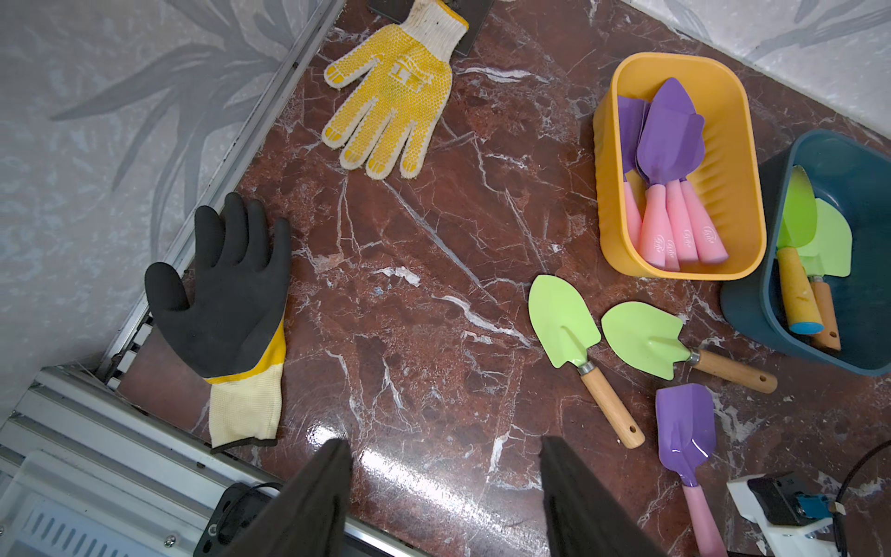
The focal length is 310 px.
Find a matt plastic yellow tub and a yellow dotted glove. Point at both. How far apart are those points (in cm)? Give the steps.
Matt plastic yellow tub: pixel (725, 182), depth ≈ 37.4 cm
Yellow dotted glove: pixel (391, 111), depth ≈ 38.5 cm
Offset across the image ≈ 41.1 cm
Depth offset = 38.5 − 37.4 = 1.1 cm
Distance = √(offset across the image² + depth offset²) = √(41.1² + 1.1²) = 41.1 cm
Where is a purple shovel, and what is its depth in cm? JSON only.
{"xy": [685, 407], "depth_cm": 34.1}
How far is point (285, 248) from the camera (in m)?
0.329
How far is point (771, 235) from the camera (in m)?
0.338
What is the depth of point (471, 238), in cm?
37.7
